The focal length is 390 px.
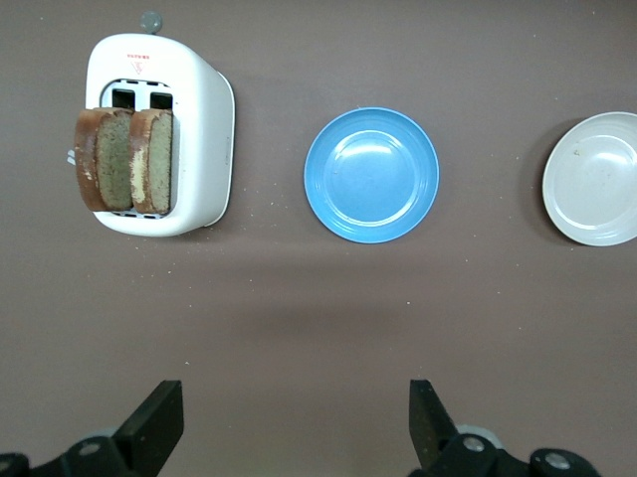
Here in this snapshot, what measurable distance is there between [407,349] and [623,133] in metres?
0.460

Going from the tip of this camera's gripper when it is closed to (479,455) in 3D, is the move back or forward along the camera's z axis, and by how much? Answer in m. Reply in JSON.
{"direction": "back", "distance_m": 0.065}

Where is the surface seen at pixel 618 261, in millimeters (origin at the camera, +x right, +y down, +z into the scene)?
(475, 30, 612)

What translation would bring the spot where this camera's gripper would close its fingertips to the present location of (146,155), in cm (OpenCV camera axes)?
(-15.2, -14.3, 19.1)

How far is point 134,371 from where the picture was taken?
0.644m

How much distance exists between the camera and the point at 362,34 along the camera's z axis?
1.817 feet

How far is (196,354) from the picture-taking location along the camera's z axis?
0.639 meters

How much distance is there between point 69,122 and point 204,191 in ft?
0.942

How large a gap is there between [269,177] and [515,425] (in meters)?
0.594

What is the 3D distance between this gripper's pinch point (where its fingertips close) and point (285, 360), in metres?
0.498

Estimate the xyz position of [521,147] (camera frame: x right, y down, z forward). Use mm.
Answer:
(302, -145, 582)

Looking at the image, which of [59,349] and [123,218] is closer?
[123,218]

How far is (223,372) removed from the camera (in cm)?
64.5

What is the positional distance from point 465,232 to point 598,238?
201 mm

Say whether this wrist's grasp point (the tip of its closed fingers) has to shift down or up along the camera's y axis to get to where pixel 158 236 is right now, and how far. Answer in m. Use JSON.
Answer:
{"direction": "up", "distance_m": 0.070}

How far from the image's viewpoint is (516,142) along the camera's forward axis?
0.580 metres

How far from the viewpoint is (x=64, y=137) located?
1.895 ft

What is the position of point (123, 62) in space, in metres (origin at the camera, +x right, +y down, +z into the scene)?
(-0.212, -0.194, 0.408)

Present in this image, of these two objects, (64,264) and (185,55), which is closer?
(185,55)

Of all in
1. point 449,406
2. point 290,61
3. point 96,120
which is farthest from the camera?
point 449,406

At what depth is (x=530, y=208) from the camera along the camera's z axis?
59.7cm

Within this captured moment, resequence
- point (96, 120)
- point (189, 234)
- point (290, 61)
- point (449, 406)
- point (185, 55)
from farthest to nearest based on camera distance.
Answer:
1. point (449, 406)
2. point (189, 234)
3. point (290, 61)
4. point (185, 55)
5. point (96, 120)

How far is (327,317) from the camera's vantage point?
62.9 cm

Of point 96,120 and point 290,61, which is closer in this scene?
point 96,120

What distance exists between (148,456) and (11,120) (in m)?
0.661

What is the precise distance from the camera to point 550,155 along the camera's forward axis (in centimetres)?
56.1

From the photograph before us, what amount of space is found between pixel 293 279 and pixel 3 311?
47.8 centimetres
